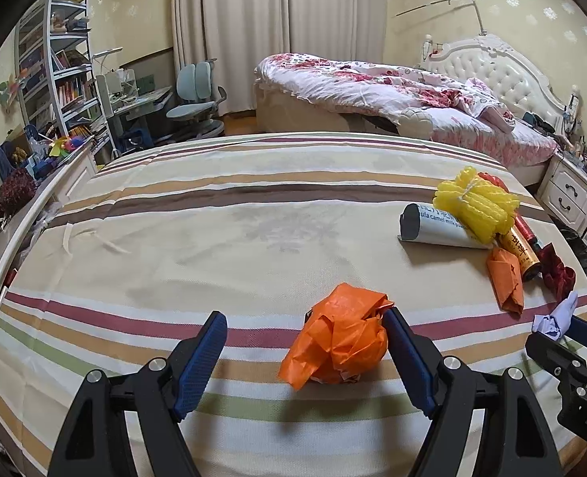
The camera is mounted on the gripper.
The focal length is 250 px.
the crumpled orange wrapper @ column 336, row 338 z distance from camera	89 millimetres
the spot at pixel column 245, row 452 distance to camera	82 millimetres
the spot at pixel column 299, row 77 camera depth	988 millimetres
